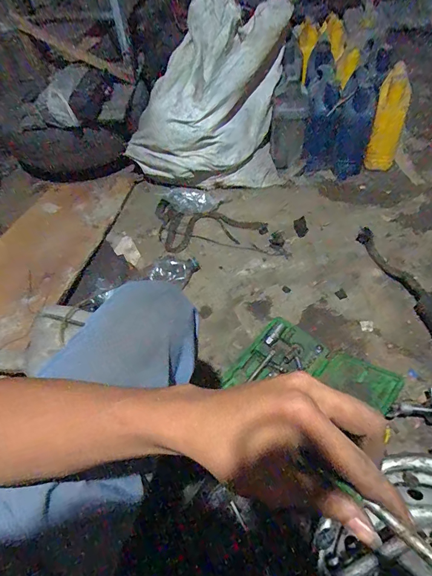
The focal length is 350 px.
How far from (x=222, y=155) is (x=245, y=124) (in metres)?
0.125

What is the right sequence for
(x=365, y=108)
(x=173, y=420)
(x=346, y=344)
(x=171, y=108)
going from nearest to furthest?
(x=173, y=420)
(x=346, y=344)
(x=171, y=108)
(x=365, y=108)

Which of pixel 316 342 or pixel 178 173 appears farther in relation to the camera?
pixel 178 173

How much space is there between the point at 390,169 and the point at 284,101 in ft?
1.379

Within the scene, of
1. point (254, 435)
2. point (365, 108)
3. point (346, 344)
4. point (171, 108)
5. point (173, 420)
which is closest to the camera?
point (254, 435)

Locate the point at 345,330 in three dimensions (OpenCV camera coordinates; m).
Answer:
(0.315, 0.103, 0.855)

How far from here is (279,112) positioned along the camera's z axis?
3.799ft

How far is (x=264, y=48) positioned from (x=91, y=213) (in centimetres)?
74.2

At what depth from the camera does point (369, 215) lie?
1.070 metres

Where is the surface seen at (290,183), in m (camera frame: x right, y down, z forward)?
(0.254, -0.358, 1.203)

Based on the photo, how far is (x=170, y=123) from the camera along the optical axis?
40.09 inches

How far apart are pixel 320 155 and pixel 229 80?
1.303 ft

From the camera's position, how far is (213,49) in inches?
40.86

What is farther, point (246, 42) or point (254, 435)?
point (246, 42)

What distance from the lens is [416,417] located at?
2.331 feet

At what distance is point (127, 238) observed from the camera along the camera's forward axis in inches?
42.95

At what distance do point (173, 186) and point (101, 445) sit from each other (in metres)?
0.967

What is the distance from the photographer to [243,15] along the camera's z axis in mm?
1068

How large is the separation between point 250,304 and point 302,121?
68.6 centimetres

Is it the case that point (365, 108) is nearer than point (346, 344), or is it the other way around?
point (346, 344)

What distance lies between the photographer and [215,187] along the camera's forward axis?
116.7cm

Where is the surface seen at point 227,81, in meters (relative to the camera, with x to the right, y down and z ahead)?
(0.035, -0.609, 1.033)

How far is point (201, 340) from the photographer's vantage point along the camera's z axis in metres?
0.895
